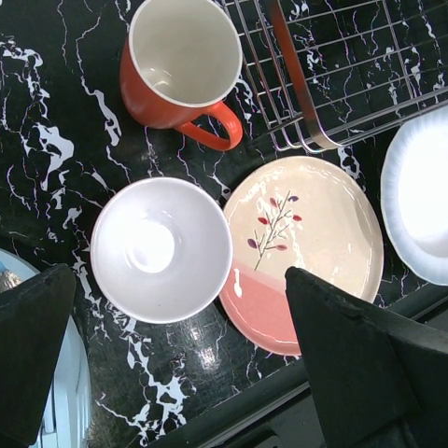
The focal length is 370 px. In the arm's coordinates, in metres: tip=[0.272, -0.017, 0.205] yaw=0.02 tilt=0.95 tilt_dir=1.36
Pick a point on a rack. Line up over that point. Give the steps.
Rack: at (353, 65)
Spot straight below the gripper: (122, 258)
Offset right in the image ≈ 0.267 m
Offset up in the image ≈ 0.223 m
Image right, in the arm's axes = (cos(yaw), sin(yaw)) = (cos(0.02), sin(0.02)) = (1.000, 0.020)
Image up, in the arm's axes = (-sin(yaw), cos(yaw)) = (-0.020, 1.000)
Move = offset right * image right + offset up * image up = 0.267 * (1.000, 0.020) + 0.223 * (-0.020, 1.000) = (0.263, 0.228) m
New position = tip + move = (0.272, -0.017) + (0.263, 0.228) = (0.535, 0.211) m
Distance to move = sqrt(0.263^2 + 0.228^2) = 0.348 m
Lined up before moving (within 0.02 m)? 0.348 >= 0.02, so no
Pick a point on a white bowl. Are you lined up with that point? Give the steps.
White bowl: at (157, 247)
Spot straight below the gripper: (122, 258)
Offset right in the image ≈ 0.033 m
Offset up in the image ≈ 0.009 m
Image right, in the arm's axes = (cos(yaw), sin(yaw)) = (cos(0.02), sin(0.02)) = (1.000, 0.020)
Image up, in the arm's axes = (-sin(yaw), cos(yaw)) = (-0.020, 1.000)
Move = offset right * image right + offset up * image up = 0.033 * (1.000, 0.020) + 0.009 * (-0.020, 1.000) = (0.033, 0.010) m
New position = tip + move = (0.272, -0.017) + (0.033, 0.010) = (0.305, -0.007) m
Distance to move = sqrt(0.033^2 + 0.010^2) = 0.034 m
Lined up (within 0.02 m)? 0.034 >= 0.02, so no
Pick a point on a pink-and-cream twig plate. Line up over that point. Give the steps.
Pink-and-cream twig plate: at (306, 243)
Spot straight below the gripper: (122, 258)
Offset right in the image ≈ 0.199 m
Offset up in the image ≈ 0.015 m
Image right, in the arm's axes = (cos(yaw), sin(yaw)) = (cos(0.02), sin(0.02)) = (1.000, 0.020)
Image up, in the arm's axes = (-sin(yaw), cos(yaw)) = (-0.020, 1.000)
Move = offset right * image right + offset up * image up = 0.199 * (1.000, 0.020) + 0.015 * (-0.020, 1.000) = (0.199, 0.019) m
New position = tip + move = (0.272, -0.017) + (0.199, 0.019) = (0.471, 0.002) m
Distance to move = sqrt(0.199^2 + 0.019^2) = 0.200 m
Lined up before moving (within 0.02 m)? 0.200 >= 0.02, so no
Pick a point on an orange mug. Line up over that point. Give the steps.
Orange mug: at (175, 61)
Spot straight below the gripper: (122, 258)
Offset right in the image ≈ 0.041 m
Offset up in the image ≈ 0.174 m
Image right, in the arm's axes = (cos(yaw), sin(yaw)) = (cos(0.02), sin(0.02)) = (1.000, 0.020)
Image up, in the arm's axes = (-sin(yaw), cos(yaw)) = (-0.020, 1.000)
Move = offset right * image right + offset up * image up = 0.041 * (1.000, 0.020) + 0.174 * (-0.020, 1.000) = (0.038, 0.175) m
New position = tip + move = (0.272, -0.017) + (0.038, 0.175) = (0.310, 0.158) m
Distance to move = sqrt(0.038^2 + 0.175^2) = 0.179 m
Lined up before moving (within 0.02 m)? 0.179 >= 0.02, so no
